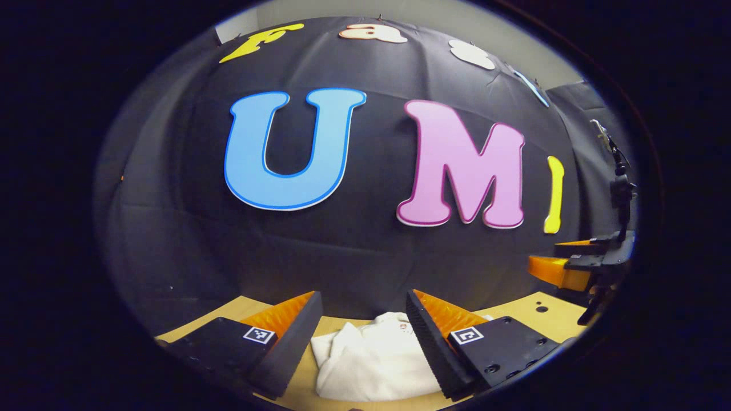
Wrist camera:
- the point at (364, 230) depth value: 35 cm
- depth at the point at (284, 141): 32 cm
- true distance the point at (454, 164) to the point at (327, 209): 27 cm
- the point at (327, 209) distance from lens: 34 cm
- Distance (the point at (361, 171), the point at (284, 141)): 17 cm
- line length the point at (364, 230) to the point at (367, 201): 6 cm
